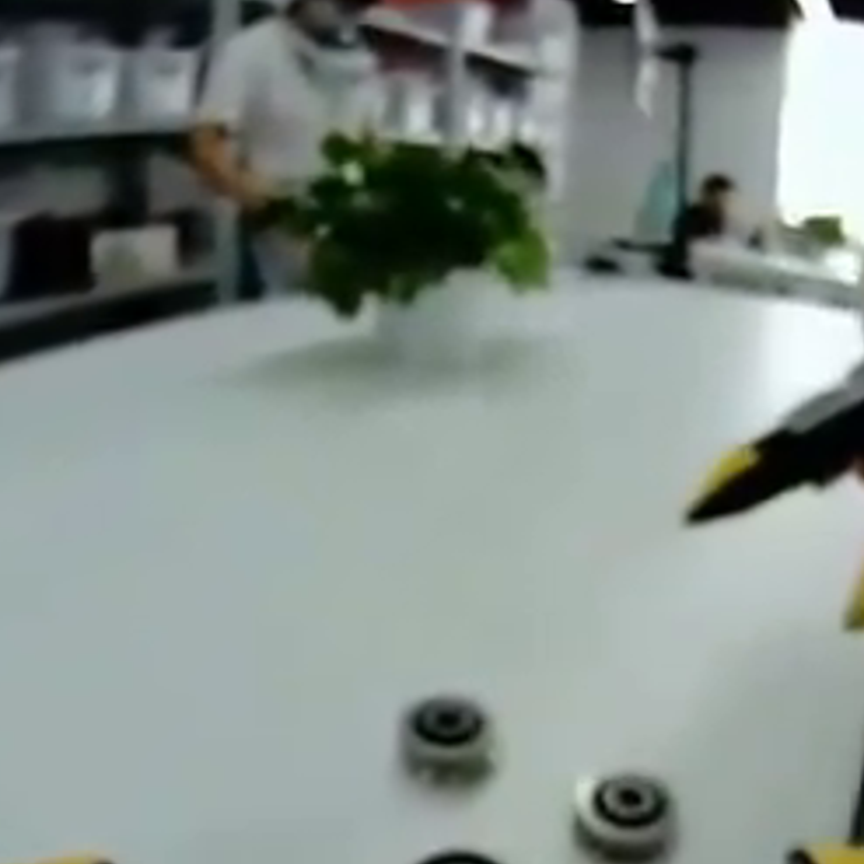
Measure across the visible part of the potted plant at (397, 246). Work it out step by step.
Actual span ≈ 31.9 cm
Edge pixels: (296, 236), (547, 263)
Span in the image = √((547 − 296)² + (263 − 236)²) = 252 px
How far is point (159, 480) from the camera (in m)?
0.60
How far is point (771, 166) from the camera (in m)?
4.24
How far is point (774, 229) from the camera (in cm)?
381.1
